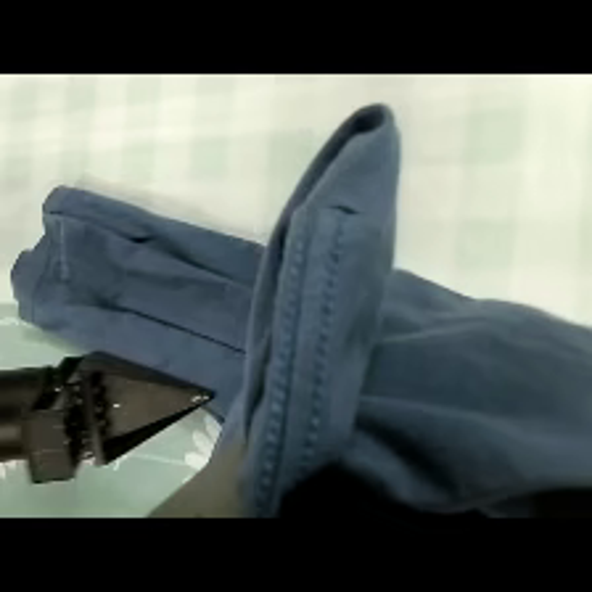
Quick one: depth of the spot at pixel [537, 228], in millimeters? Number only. 409
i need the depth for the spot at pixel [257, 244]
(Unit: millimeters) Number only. 486
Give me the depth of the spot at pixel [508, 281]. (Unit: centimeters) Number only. 41.5
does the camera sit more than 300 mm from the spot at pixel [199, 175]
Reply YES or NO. YES
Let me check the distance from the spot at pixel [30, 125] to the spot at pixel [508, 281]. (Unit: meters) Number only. 0.485
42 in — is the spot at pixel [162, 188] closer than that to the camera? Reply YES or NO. YES
